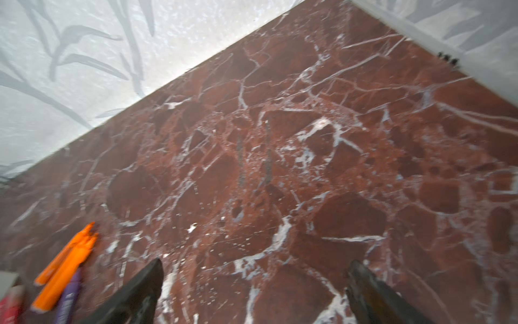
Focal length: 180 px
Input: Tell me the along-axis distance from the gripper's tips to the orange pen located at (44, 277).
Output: 14.0 centimeters
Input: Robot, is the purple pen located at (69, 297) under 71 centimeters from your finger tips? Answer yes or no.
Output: Yes
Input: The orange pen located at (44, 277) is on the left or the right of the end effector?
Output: Left
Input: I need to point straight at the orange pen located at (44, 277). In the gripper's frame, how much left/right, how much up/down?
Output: Left 35.9 centimeters, down 21.9 centimeters
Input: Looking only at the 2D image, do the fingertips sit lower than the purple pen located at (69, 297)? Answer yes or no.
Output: No
